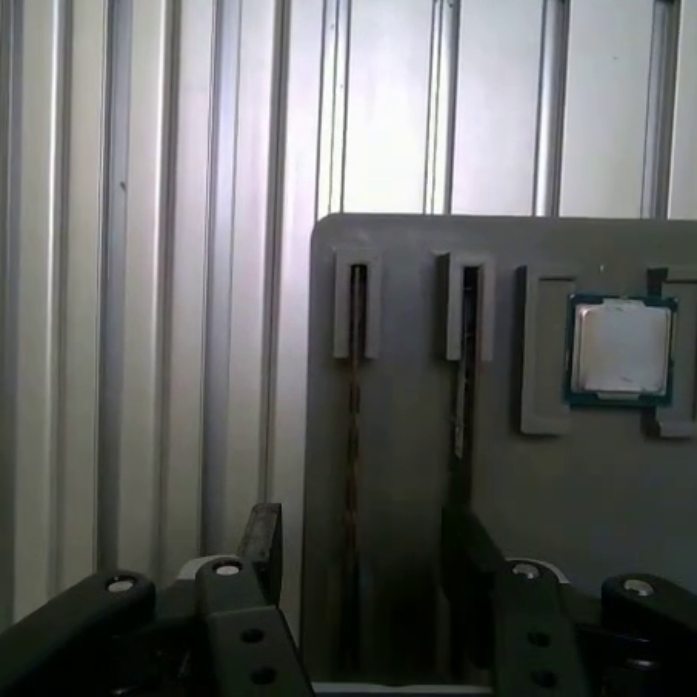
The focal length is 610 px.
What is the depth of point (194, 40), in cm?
22.0
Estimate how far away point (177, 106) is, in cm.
22.1
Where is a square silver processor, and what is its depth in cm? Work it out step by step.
Location: (620, 346)
Opposite edges: (618, 397), (625, 300)
Size in pixels = sqrt((625 - 618)^2 + (397 - 300)^2) = 97 px
Real size: about 3.2 cm
Depth = focal length * real size / size in pixels = 610 * 3.2 / 97 = 20.1 cm
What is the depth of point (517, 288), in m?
0.211
